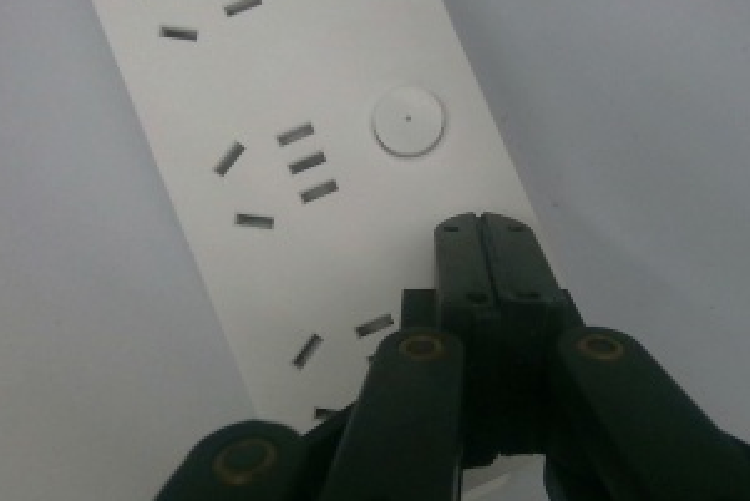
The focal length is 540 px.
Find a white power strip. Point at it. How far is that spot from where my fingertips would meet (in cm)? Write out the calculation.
Where the fingertips would meet: pixel (463, 258), depth ≈ 11.2 cm
White power strip: pixel (312, 110), depth ≈ 10.8 cm
Ahead = object depth − fingertip depth = 10.8 − 11.2 = -0.4 cm
Right of the fingertips ≈ -3.0 cm
Down from the fingertips ≈ -3.0 cm
Total distance = √(ahead² + right² + down²) = √((-0.4)² + (-3.0)² + (-3.0)²) = 4.3 cm
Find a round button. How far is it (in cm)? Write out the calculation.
Position in the image: (407, 110)
Opposite edges: (375, 122), (442, 122)
Size in pixels = 442 − 375 = 67 px
Actual size ≈ 1.3 cm
Distance from the camera = focal length × actual size / size in pixels = 540 × 1.3 / 67 = 10.5 cm
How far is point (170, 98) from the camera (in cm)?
10.9
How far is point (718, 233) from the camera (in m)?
0.141
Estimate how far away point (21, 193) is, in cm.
13.8
